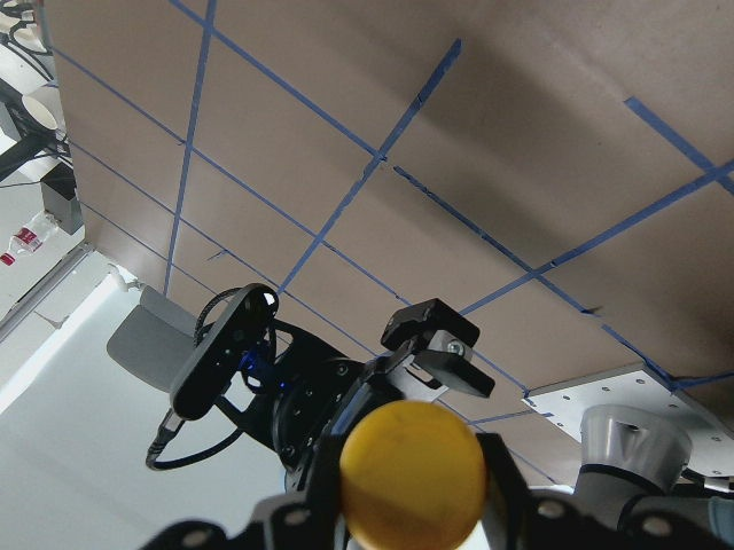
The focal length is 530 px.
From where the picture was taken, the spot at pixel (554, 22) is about 41.5 centimeters away.
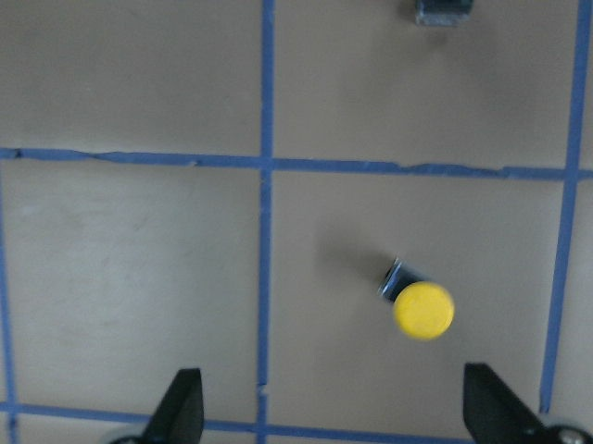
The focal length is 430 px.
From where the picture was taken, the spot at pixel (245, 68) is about 34.0 centimeters away.
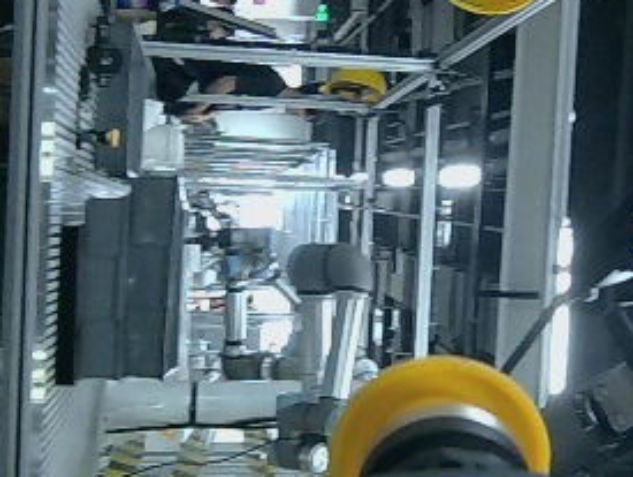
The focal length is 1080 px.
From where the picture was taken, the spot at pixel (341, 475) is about 19.6 centimeters away.
